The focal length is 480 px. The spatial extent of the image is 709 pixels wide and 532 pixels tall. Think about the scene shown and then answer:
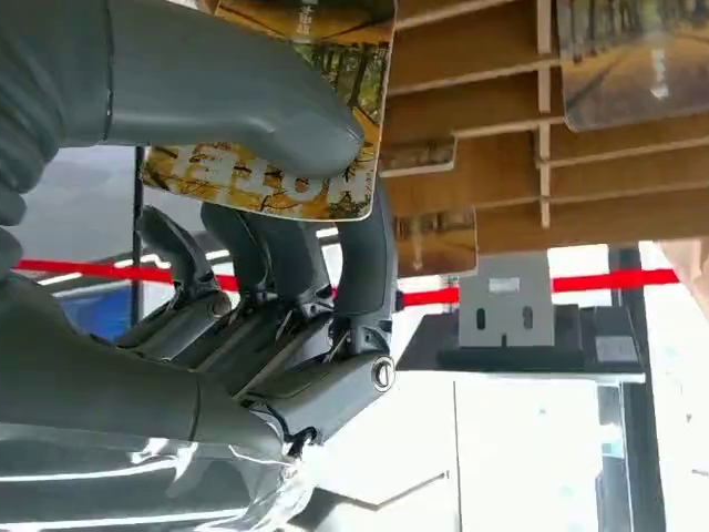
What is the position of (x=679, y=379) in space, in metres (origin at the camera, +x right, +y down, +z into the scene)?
(1.968, 0.689, 2.901)

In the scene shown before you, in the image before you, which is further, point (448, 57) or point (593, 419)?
point (593, 419)

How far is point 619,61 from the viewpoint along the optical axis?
129mm

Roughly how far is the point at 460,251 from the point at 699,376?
3.368 meters

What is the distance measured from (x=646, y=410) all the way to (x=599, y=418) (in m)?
0.327

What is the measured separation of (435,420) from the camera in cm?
331.2

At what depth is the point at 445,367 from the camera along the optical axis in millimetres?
1087

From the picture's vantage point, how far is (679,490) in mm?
2834

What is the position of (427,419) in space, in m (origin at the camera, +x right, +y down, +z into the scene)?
(0.495, 1.052, 3.281)

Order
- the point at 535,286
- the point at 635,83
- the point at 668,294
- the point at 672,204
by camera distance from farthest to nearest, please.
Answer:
the point at 668,294, the point at 535,286, the point at 672,204, the point at 635,83

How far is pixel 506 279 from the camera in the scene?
105.3 centimetres

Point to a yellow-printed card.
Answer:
(294, 198)

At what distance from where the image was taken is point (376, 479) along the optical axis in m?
3.296

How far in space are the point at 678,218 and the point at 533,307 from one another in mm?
873

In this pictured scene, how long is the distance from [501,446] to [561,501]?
506mm

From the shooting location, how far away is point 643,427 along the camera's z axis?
2909 mm

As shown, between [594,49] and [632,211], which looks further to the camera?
[632,211]

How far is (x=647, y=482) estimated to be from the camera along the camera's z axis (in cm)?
286.5
